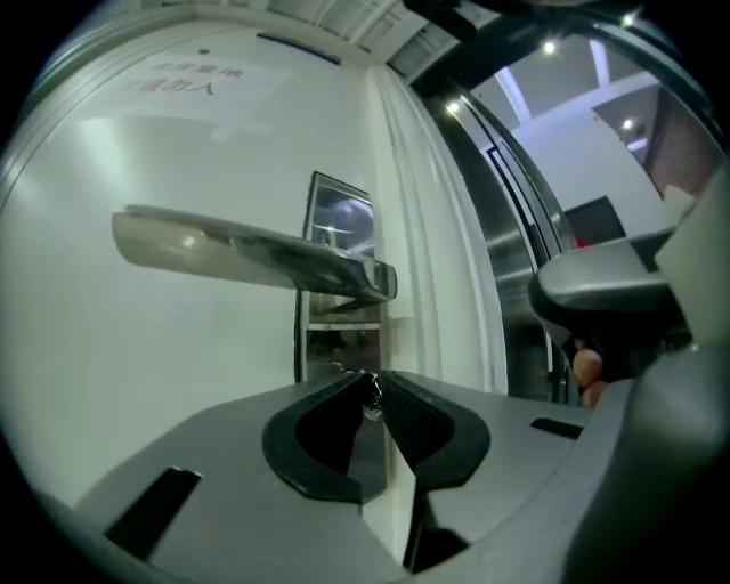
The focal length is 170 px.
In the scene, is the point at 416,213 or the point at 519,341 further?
the point at 519,341

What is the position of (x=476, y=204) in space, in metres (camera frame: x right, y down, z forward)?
(0.277, -0.218, 0.371)

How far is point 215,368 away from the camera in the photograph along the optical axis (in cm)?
7.9

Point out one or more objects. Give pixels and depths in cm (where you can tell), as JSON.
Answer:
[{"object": "door", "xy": [136, 378]}, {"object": "small shiny key", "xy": [372, 406]}, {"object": "lever handle", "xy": [250, 253], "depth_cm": 5.0}, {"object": "steel lock plate", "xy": [341, 222], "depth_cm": 15.0}]

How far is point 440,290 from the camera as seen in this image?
6.44 inches

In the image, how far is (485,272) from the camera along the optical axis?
0.308 metres

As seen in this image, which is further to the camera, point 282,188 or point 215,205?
point 282,188

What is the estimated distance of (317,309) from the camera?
113mm

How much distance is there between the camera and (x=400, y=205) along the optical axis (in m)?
0.171

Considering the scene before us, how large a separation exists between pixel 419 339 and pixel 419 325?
12 mm

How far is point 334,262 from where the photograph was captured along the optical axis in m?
0.067

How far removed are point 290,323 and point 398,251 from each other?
0.116 meters

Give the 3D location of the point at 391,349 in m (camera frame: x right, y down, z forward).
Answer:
(0.022, 0.055, 0.153)

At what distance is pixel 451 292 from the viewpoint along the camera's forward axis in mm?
168

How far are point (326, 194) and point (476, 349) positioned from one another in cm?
22.1

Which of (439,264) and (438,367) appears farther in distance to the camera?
(439,264)

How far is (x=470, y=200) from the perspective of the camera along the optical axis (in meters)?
0.376
